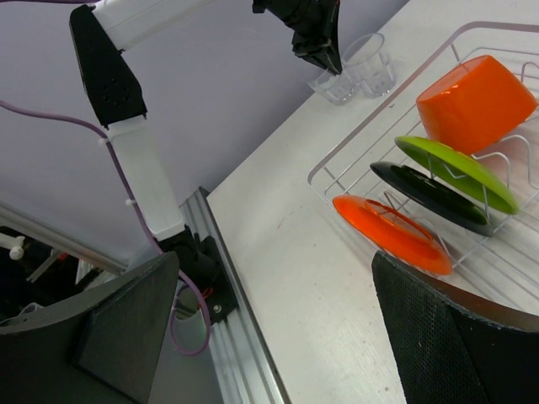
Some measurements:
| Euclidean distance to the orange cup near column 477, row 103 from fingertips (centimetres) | 32.3 |
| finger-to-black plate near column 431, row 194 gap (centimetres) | 23.4 |
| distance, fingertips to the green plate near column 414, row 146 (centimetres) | 26.0 |
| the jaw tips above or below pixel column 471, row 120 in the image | below |
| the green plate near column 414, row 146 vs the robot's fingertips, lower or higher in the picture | higher |
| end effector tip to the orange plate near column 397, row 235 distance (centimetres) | 21.3 |
